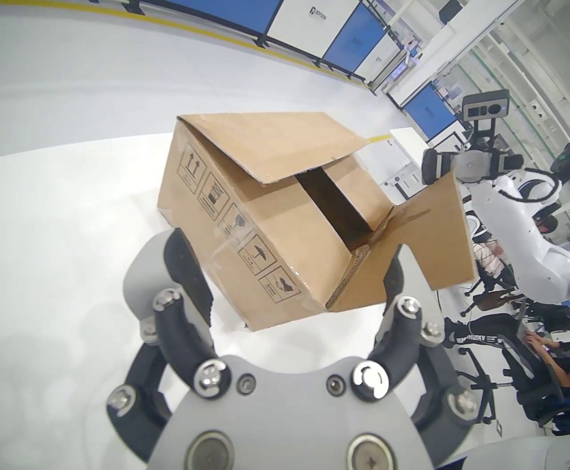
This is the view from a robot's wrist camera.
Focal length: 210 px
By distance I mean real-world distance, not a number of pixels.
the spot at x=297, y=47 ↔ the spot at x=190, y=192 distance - 12.8 ft
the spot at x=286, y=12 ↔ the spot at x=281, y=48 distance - 1.8 ft
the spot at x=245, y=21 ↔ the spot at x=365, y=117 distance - 7.9 ft
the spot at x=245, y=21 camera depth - 7.5 ft
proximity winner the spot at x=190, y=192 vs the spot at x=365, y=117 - the spot at x=190, y=192
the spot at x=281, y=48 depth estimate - 9.8 ft
